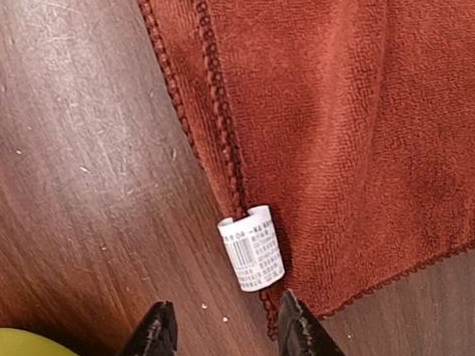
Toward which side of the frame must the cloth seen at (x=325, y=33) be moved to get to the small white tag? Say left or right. left
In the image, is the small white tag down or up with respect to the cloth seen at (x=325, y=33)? down
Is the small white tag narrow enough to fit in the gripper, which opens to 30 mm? Yes.
